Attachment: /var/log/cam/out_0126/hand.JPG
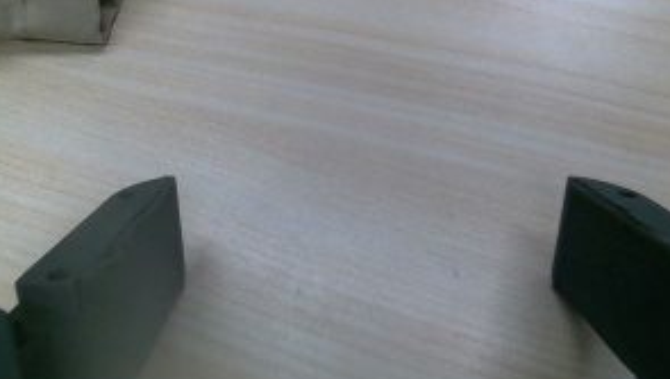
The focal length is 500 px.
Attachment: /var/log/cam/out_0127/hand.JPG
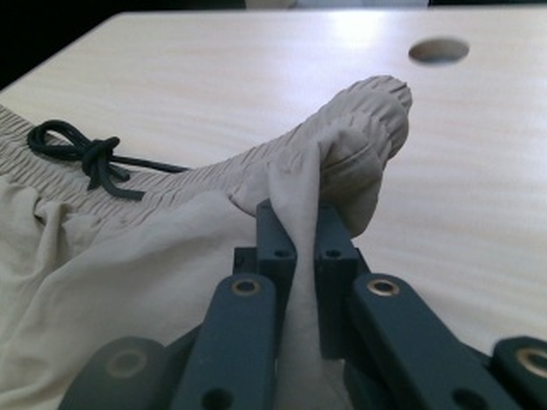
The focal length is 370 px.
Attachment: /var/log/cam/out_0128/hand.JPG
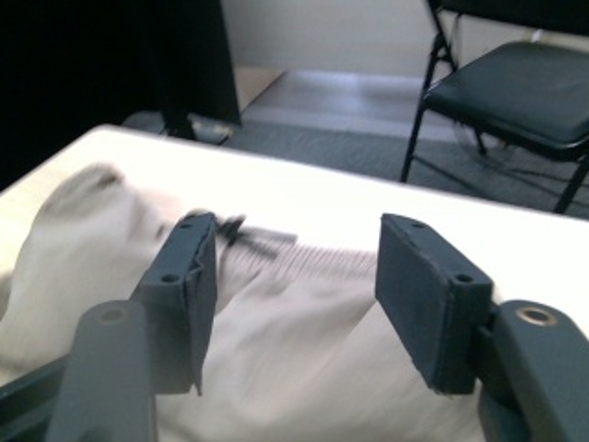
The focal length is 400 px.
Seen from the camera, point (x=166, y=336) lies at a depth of 7 centimetres.
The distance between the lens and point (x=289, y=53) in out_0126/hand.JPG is 15 centimetres.
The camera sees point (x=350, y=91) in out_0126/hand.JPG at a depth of 14 centimetres.
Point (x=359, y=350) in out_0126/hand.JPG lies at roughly 11 centimetres from the camera.
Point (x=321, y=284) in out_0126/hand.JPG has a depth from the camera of 12 centimetres.
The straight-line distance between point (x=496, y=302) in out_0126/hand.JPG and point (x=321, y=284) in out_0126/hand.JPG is 4 centimetres.
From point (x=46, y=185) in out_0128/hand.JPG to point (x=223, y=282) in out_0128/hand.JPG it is 37 centimetres.
